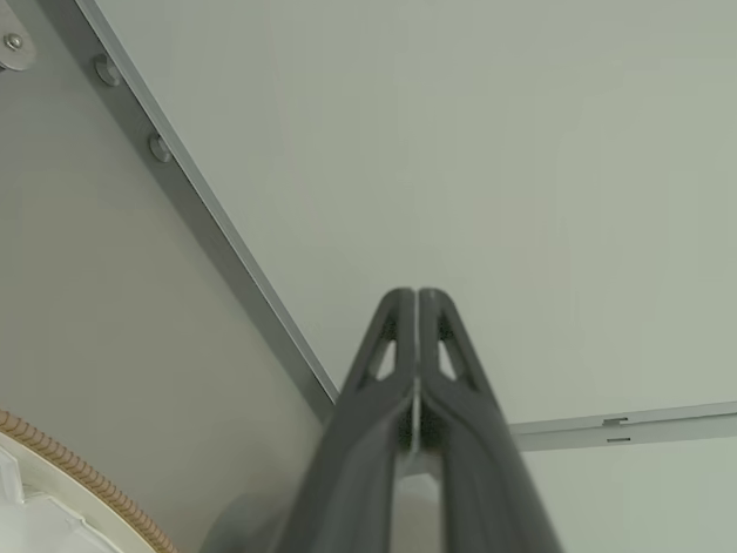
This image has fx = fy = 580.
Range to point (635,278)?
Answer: 67.4 centimetres.
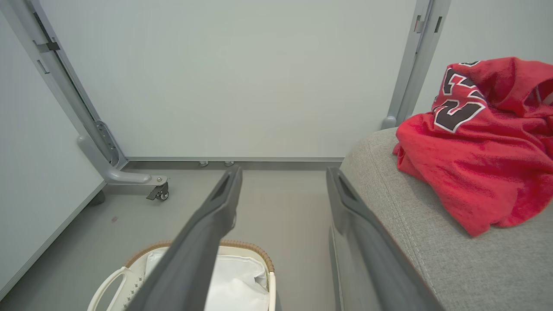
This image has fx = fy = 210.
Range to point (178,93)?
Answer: 65.8 centimetres.
